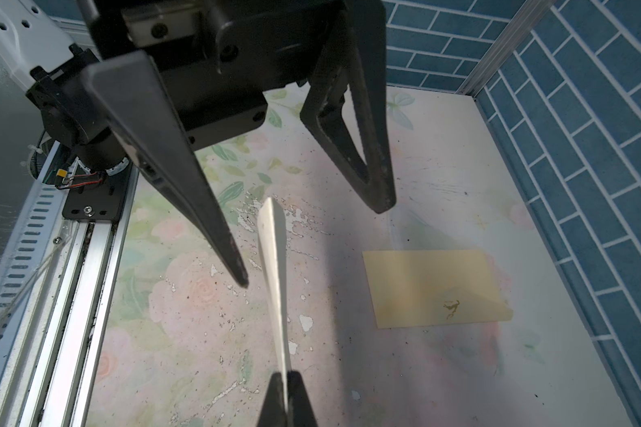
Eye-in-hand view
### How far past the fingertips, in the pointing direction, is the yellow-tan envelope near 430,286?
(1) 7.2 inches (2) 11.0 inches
2

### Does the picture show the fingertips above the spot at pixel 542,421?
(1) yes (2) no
1

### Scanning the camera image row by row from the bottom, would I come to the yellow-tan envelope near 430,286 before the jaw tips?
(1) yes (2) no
2

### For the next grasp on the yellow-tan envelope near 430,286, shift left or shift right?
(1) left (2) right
2

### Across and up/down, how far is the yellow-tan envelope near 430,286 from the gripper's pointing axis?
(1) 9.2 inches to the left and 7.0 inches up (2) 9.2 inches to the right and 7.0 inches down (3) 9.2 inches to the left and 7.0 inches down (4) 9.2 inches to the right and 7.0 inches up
2

